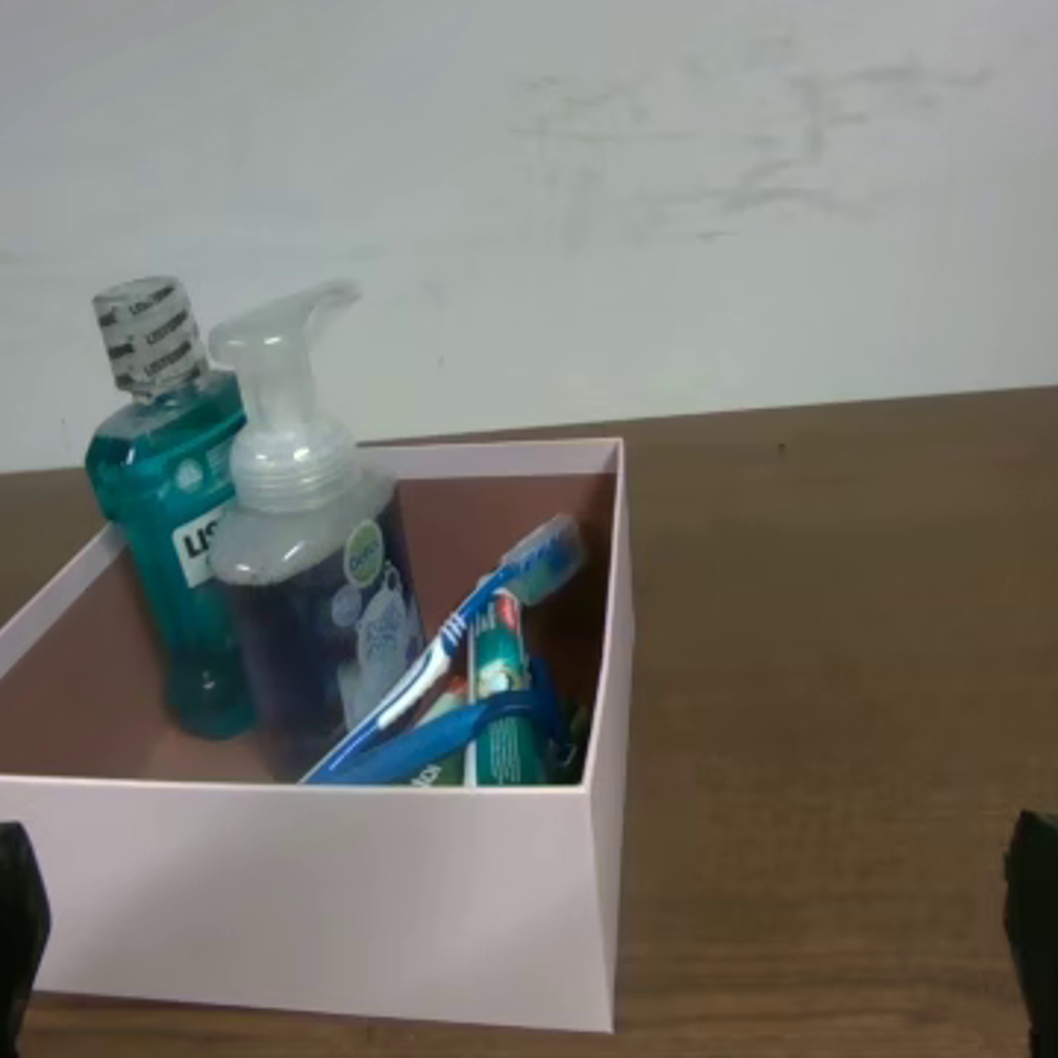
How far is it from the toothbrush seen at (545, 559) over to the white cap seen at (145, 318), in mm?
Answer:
They're about 175 mm apart.
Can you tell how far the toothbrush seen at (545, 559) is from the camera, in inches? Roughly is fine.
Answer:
The camera is 15 in from the toothbrush seen at (545, 559).
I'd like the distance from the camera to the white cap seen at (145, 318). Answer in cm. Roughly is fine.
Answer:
33 cm or so.
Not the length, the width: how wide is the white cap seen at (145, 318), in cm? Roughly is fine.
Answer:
Looks like 3 cm.
